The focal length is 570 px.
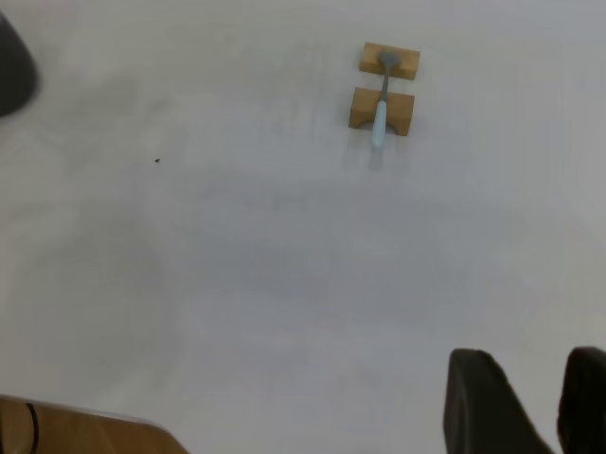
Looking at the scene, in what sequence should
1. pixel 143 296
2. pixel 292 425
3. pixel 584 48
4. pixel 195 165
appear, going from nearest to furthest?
1. pixel 292 425
2. pixel 143 296
3. pixel 195 165
4. pixel 584 48

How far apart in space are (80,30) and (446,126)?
1.379 ft

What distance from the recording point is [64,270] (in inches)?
20.13

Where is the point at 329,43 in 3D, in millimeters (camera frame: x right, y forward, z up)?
(36, 649, 211)

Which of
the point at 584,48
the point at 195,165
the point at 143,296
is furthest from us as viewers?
the point at 584,48

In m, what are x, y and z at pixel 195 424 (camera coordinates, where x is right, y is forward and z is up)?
(-0.079, 0.448, -0.149)

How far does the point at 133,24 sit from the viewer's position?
2.173ft

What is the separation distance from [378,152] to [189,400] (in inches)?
11.61

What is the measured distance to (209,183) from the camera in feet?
1.826

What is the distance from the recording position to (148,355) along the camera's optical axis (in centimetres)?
47.4

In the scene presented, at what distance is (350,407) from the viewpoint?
1.491 ft

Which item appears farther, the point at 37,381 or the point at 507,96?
the point at 507,96

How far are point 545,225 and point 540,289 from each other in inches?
2.65

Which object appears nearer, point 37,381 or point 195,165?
point 37,381

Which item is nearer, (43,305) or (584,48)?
(43,305)

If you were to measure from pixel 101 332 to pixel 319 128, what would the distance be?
28.7 cm

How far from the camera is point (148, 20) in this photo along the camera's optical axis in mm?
665

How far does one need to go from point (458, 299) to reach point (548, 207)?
0.134 meters

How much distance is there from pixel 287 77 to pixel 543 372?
38.3cm

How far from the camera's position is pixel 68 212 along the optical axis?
21.27 inches

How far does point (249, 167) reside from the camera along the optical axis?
566 millimetres

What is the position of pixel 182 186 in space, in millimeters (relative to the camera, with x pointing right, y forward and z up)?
(-112, 555, 44)

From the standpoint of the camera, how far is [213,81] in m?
0.621
